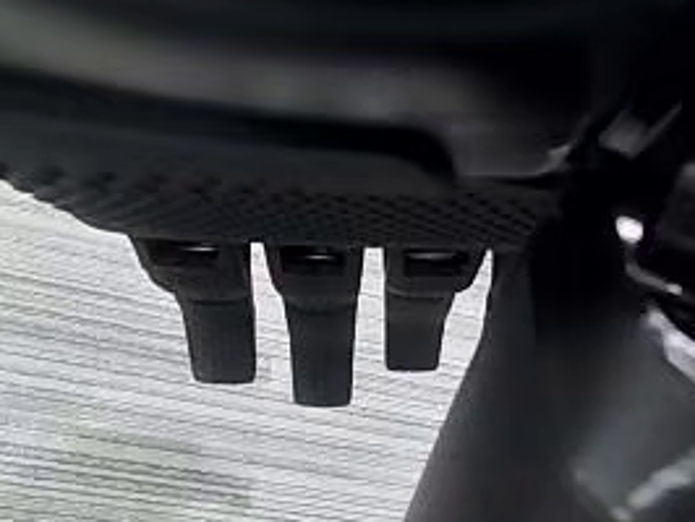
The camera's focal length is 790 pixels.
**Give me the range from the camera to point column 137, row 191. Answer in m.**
0.079

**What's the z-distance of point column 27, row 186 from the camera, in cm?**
7.9

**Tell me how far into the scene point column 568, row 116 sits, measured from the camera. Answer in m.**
0.062

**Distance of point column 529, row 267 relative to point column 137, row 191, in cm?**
3.8

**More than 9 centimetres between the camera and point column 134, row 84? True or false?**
false

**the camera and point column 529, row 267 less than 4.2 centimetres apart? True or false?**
false

